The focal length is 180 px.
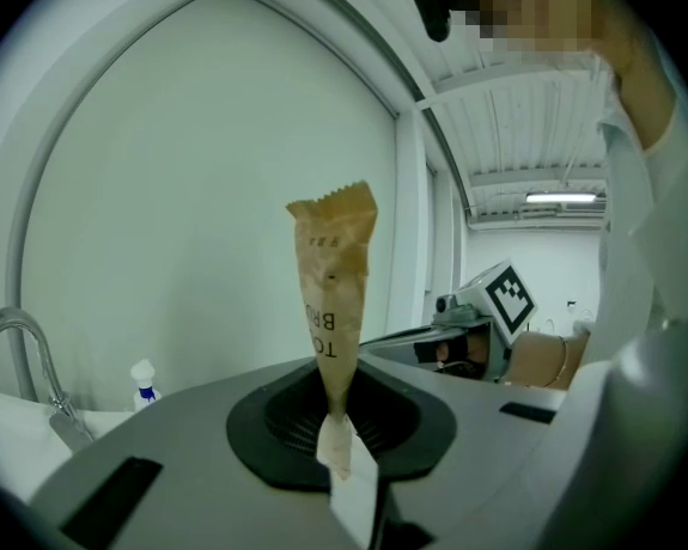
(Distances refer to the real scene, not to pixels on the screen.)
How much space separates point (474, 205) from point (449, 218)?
1566 millimetres

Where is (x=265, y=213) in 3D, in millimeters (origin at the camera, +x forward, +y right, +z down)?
(502, -238, -188)

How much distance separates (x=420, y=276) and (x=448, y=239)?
1025mm

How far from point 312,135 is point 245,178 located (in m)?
0.37

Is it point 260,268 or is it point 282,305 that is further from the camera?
point 282,305

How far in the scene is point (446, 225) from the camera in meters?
1.80

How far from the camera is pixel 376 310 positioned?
989 mm

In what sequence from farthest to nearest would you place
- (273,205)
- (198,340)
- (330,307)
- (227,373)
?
(273,205) > (227,373) > (198,340) > (330,307)

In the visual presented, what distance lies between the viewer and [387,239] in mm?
1058

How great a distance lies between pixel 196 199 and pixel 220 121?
26.1 centimetres

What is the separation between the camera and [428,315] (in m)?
1.78

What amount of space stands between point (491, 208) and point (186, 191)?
4352 millimetres

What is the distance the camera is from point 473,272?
11.055 ft

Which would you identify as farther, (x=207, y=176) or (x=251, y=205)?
(x=251, y=205)

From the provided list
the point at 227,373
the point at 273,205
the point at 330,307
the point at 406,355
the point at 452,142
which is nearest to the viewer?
the point at 330,307

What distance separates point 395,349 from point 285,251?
1.615 ft

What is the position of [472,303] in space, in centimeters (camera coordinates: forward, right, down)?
(15.9, 12.8, 2.8)

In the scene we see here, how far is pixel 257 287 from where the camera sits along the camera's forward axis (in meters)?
0.49

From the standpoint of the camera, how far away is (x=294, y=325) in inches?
23.45

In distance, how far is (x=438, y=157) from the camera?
1.66 m

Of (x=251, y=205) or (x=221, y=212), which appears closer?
(x=221, y=212)

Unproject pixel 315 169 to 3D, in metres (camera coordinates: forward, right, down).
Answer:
(0.636, -0.109, -0.413)

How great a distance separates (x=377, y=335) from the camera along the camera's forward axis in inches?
40.05
